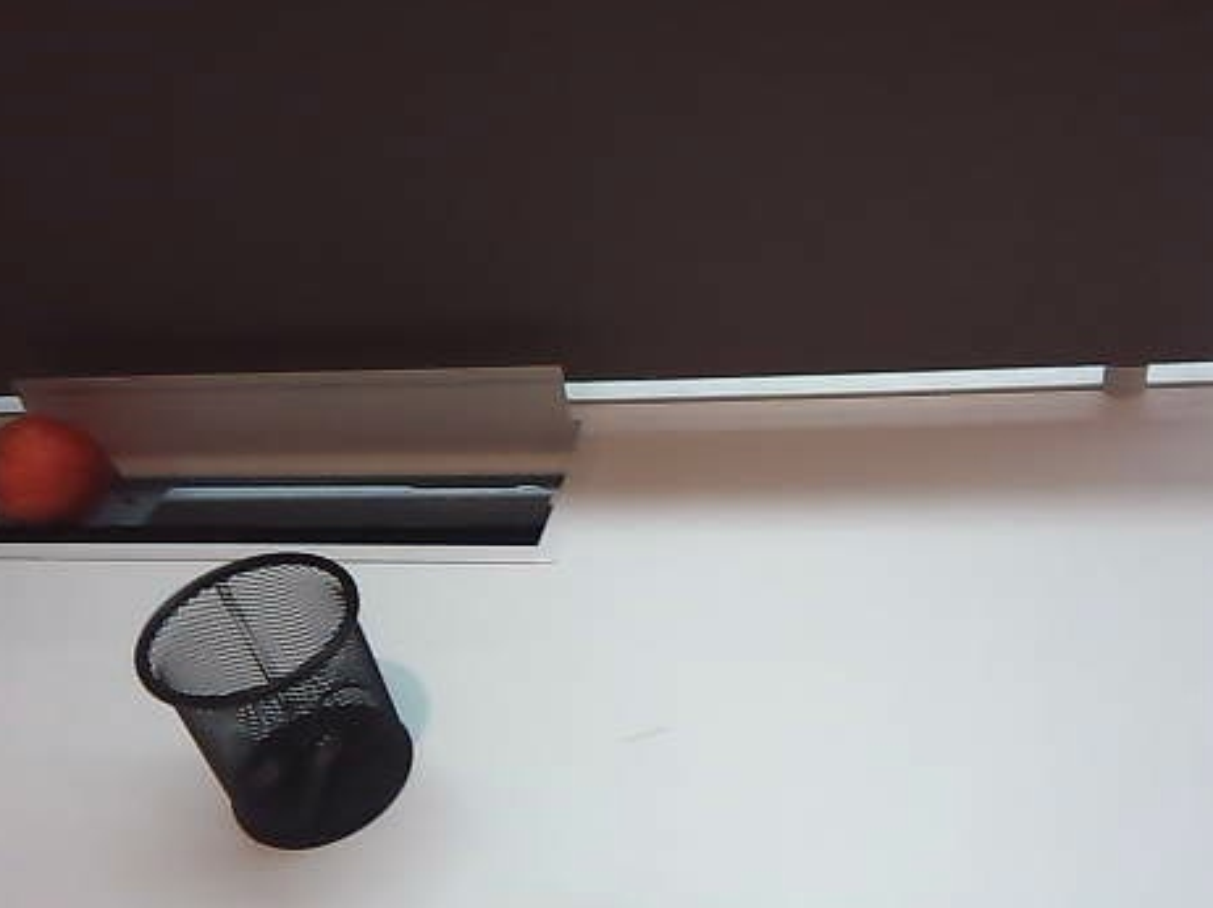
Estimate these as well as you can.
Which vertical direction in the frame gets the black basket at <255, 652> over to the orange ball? up
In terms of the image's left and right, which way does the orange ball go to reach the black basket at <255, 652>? right
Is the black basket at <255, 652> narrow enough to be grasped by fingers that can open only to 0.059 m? No
